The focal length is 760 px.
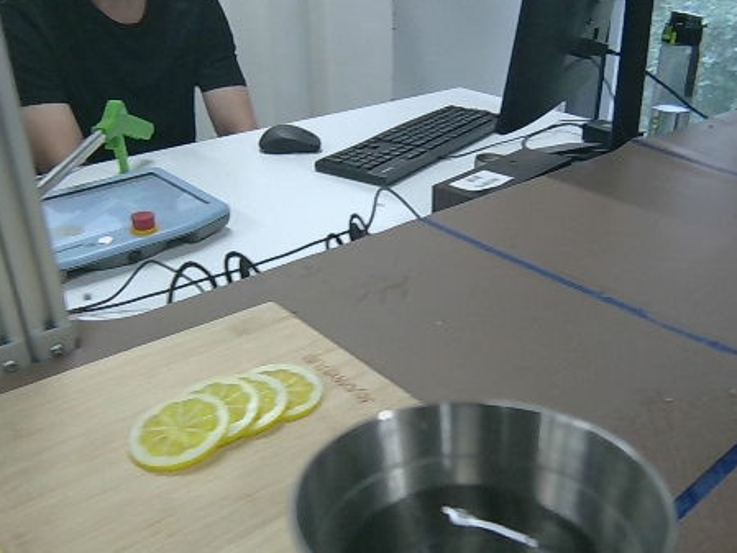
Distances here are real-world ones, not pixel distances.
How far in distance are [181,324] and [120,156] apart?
66.4cm

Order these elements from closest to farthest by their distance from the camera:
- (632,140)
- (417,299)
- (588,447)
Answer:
(588,447), (417,299), (632,140)

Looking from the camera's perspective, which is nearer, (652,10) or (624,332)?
(624,332)

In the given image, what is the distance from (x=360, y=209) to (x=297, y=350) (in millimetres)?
579

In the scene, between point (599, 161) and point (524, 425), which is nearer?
point (524, 425)

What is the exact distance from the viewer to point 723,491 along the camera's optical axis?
427 mm

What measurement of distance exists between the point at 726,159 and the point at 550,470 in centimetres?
96.4

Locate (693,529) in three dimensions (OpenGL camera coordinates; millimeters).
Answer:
(176, -137, -402)

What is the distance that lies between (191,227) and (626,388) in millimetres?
617

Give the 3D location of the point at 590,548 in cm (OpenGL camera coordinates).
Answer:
(3.6, -4.4, -12.1)

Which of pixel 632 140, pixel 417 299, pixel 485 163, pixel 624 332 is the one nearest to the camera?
pixel 624 332

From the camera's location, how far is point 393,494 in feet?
0.431

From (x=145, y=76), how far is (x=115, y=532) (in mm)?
1192

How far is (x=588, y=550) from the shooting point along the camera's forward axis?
0.121 meters

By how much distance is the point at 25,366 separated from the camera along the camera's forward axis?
21.08 inches

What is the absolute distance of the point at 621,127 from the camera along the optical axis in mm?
1118

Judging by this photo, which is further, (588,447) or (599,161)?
(599,161)

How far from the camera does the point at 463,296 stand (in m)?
0.640

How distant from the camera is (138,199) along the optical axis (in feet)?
3.428

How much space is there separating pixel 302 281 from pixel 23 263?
228 millimetres

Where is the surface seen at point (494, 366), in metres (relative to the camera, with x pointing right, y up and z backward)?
(0.091, -0.065, -0.545)

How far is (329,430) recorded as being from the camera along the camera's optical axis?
0.454m

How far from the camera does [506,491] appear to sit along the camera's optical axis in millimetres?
133
